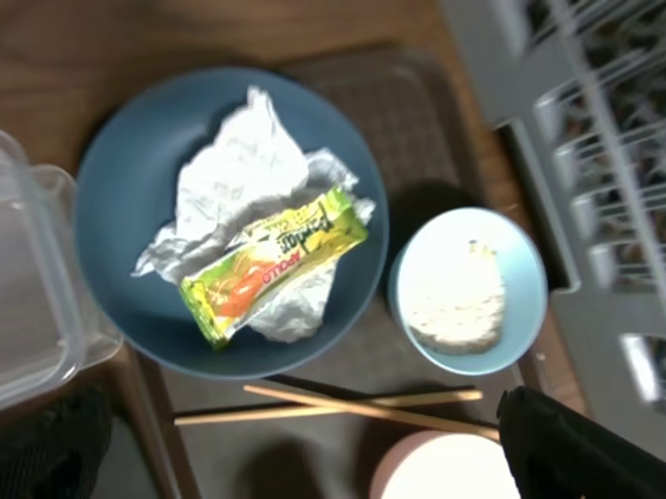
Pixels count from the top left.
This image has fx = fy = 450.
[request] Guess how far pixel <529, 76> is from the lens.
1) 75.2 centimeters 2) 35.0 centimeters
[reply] 2
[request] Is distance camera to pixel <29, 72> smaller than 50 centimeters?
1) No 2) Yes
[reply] 2
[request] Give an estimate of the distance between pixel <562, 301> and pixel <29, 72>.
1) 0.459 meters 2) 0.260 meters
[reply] 1
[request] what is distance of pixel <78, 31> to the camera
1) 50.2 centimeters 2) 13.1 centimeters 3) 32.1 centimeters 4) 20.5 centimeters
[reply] 3
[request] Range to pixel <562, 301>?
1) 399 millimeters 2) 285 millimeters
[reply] 1
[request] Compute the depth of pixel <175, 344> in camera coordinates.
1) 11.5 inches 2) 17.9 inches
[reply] 1
